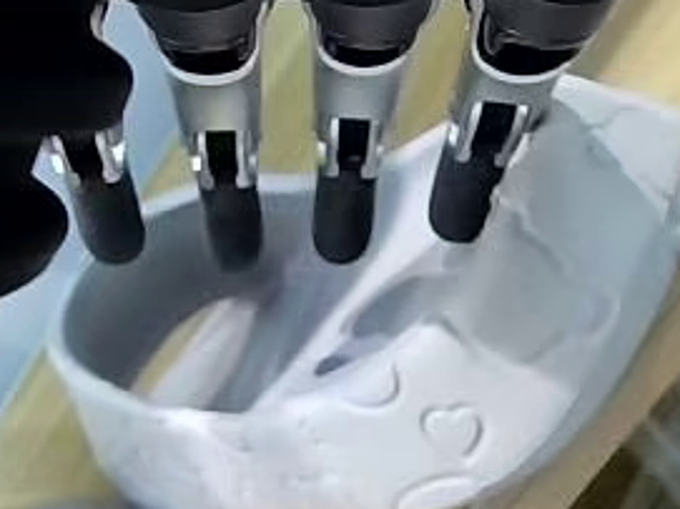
<question>Which is closest to the camera between the spot at (668,490) and the spot at (666,317)?</question>
<answer>the spot at (666,317)</answer>
<question>What's the distance to the spot at (490,259) from the camera position? A rough figure will do.</question>
<answer>approximately 14 centimeters</answer>
<question>Quick one: depth of the spot at (560,184)? A rough figure will do.</question>
<answer>approximately 15 centimeters</answer>
<question>The spot at (560,184) to the spot at (668,490), how far? A rough figure will do.</question>
<answer>approximately 26 centimeters</answer>
